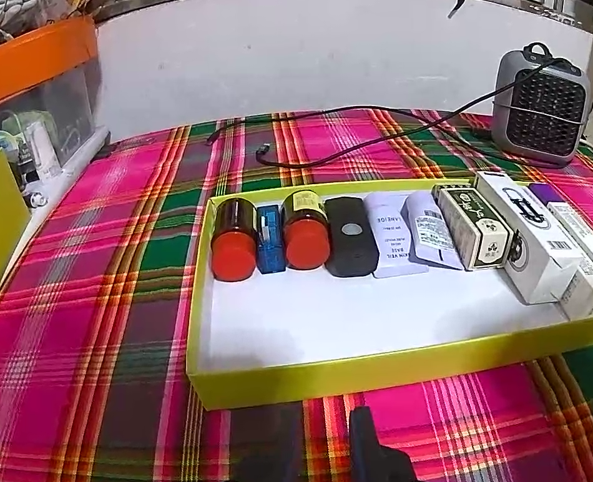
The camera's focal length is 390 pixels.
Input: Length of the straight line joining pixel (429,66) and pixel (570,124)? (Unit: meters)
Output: about 0.370 m
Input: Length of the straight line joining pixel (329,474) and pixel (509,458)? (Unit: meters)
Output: about 0.090 m
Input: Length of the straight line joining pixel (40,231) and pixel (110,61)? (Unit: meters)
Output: about 0.403 m
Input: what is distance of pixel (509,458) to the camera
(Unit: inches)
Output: about 5.6 in
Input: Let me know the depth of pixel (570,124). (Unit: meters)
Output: about 0.359 m
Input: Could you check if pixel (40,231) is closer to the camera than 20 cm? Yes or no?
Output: no
